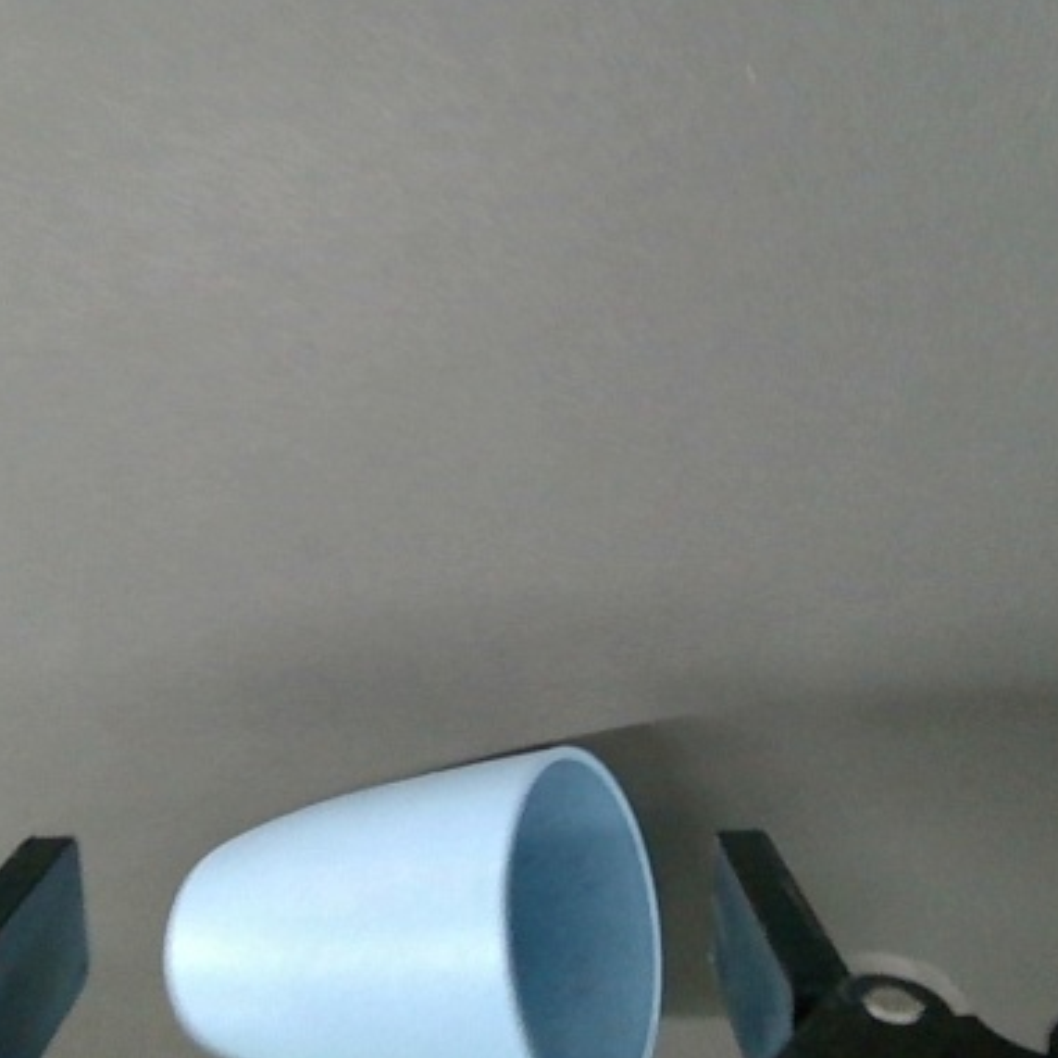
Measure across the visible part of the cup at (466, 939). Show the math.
Actual size ~ 11.9 cm
Edge pixels: (165, 939), (659, 939)
Size in pixels = 659 - 165 = 494 px
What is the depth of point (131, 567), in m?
0.311
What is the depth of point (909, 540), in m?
0.235
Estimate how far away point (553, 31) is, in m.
0.237
